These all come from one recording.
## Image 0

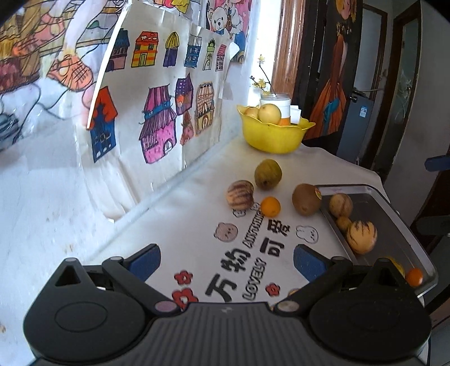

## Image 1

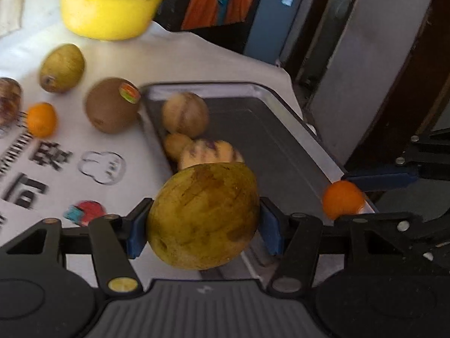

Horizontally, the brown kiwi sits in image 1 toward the left.
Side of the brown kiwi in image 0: right.
